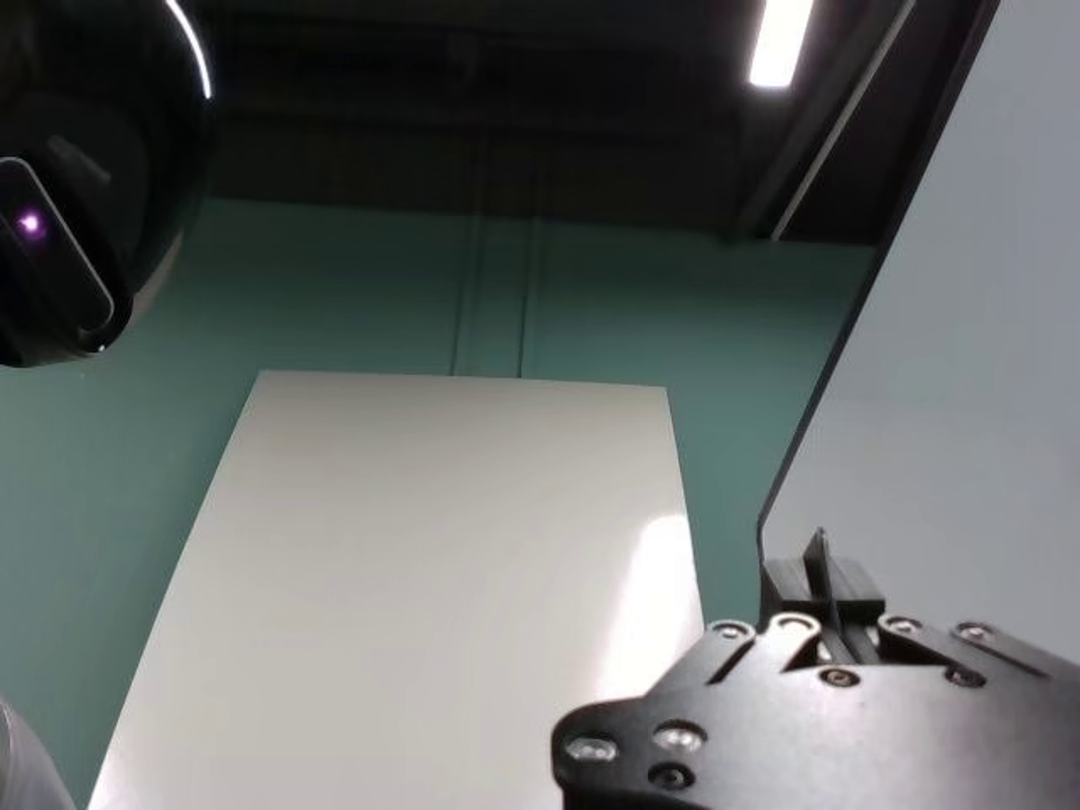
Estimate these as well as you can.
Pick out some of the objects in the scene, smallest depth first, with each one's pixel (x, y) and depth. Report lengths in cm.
1. white panel: [940, 453], 58.9 cm
2. white panel: [385, 593], 154.5 cm
3. white ceiling light: [756, 73], 182.9 cm

